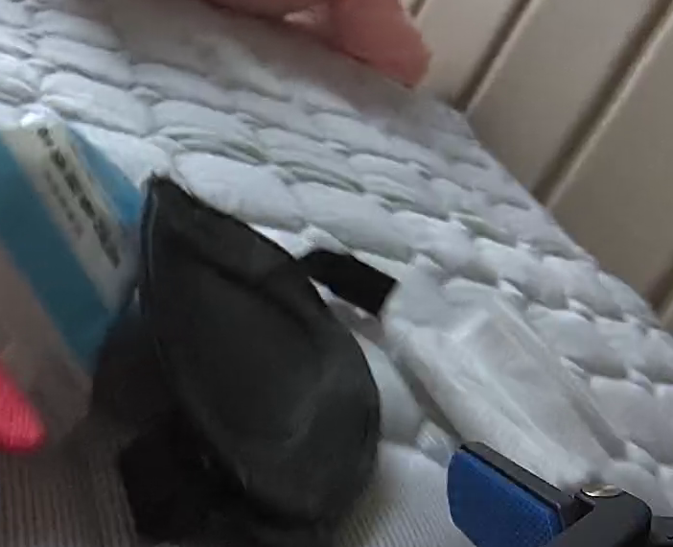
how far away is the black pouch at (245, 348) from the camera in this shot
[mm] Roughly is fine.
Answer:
In camera coordinates, the black pouch at (245, 348) has a depth of 229 mm.
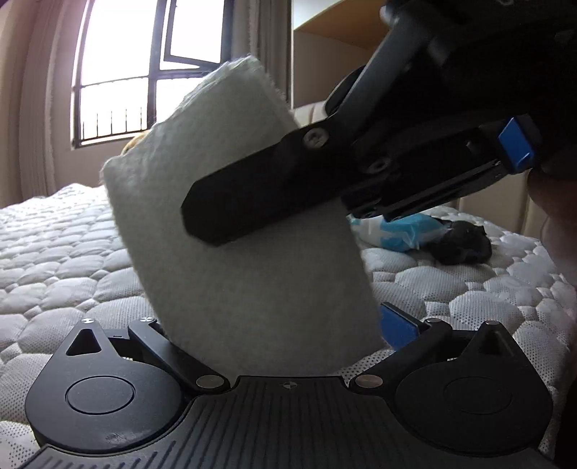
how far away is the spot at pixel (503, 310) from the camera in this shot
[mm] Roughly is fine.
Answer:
In camera coordinates, the spot at pixel (503, 310) has a depth of 175 mm.
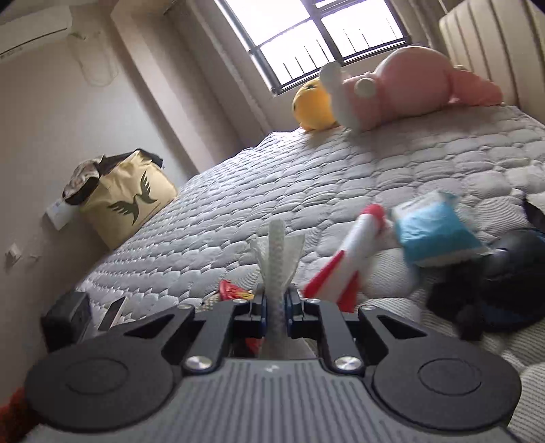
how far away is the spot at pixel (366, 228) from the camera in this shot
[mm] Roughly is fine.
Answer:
In camera coordinates, the spot at pixel (366, 228) has a depth of 270 mm.
